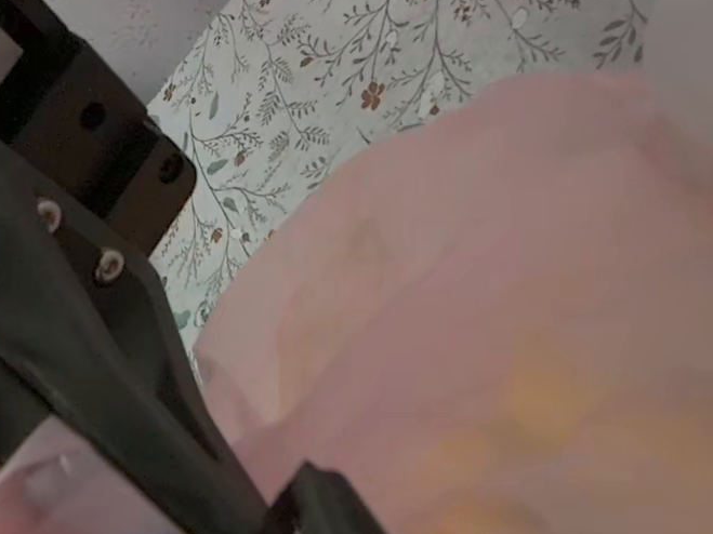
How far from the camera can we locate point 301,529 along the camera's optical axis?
0.335 ft

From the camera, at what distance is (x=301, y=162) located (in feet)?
1.592

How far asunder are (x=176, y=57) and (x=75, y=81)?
2.013ft

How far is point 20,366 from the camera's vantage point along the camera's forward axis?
10.3 centimetres

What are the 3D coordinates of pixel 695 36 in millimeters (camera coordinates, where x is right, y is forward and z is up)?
(89, 228, 62)

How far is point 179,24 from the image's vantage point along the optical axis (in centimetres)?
69.1

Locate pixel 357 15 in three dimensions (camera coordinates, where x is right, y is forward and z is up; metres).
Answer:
(0.001, 0.501, 0.160)

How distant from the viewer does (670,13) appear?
0.231 meters

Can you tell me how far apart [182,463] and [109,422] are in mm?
11

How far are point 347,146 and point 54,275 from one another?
1.200 ft

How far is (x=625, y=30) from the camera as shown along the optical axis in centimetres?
37.2

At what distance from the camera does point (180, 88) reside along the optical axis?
62.8 centimetres

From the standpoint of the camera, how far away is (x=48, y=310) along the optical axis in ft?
0.341

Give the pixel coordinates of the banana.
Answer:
[678,457]

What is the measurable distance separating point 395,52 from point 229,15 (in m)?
0.215
